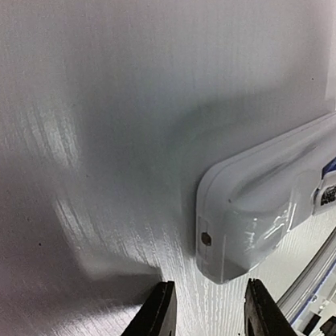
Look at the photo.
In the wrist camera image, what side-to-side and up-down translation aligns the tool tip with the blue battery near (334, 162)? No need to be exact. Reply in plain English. That's 6 centimeters to the right and 3 centimeters up.
